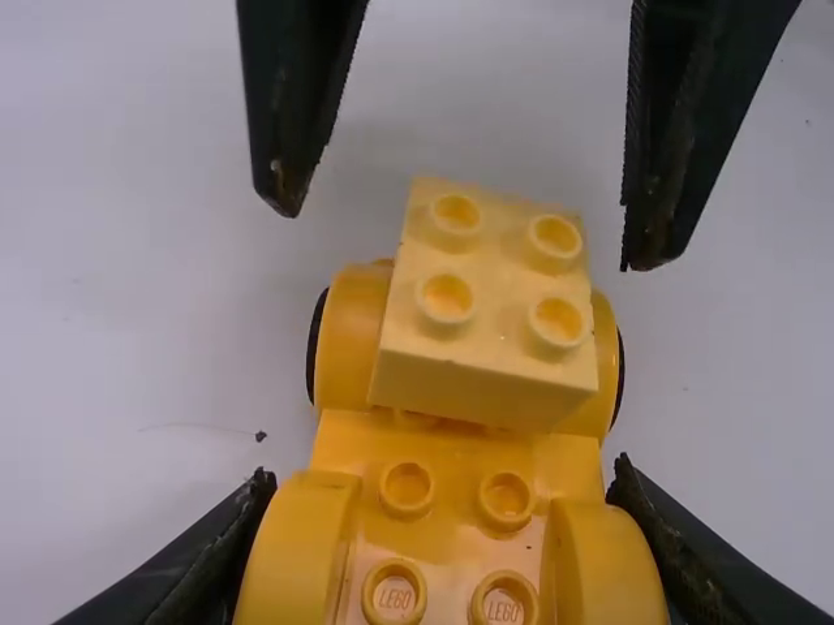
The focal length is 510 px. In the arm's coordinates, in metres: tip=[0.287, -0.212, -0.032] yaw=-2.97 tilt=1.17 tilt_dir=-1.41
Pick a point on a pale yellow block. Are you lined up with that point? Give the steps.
Pale yellow block: at (482, 313)
Going straight down, the gripper lands at: (430, 501)
Error right in the image ≈ 0.008 m
Error up in the image ≈ 0.015 m
Image right, in the arm's axes = (cos(yaw), sin(yaw)) = (cos(-2.97), sin(-2.97)) = (-0.985, -0.171)
Image up, in the arm's axes = (-sin(yaw), cos(yaw)) = (0.171, -0.985)
Move = error right * image right + error up * image up = 0.008 * (-0.985, -0.171) + 0.015 * (0.171, -0.985) = (-0.005, -0.016) m
Goal = tip + move = (0.287, -0.212) + (-0.005, -0.016) = (0.282, -0.228) m
Distance to move = sqrt((-0.005)^2 + (-0.016)^2) = 0.017 m
Lined up (within 0.02 m)? 0.017 < 0.02, so yes
